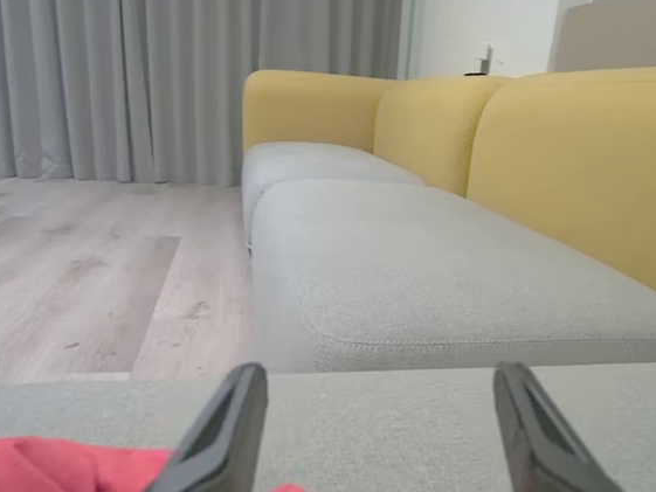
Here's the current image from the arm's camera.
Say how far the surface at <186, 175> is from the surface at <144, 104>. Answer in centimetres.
45 centimetres.
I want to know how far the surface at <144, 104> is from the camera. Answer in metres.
3.59 metres.
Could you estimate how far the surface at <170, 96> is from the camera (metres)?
3.60 metres.
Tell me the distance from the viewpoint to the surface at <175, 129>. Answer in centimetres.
364 centimetres.
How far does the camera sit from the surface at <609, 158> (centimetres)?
103 centimetres.
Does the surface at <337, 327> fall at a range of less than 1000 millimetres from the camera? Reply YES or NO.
YES.
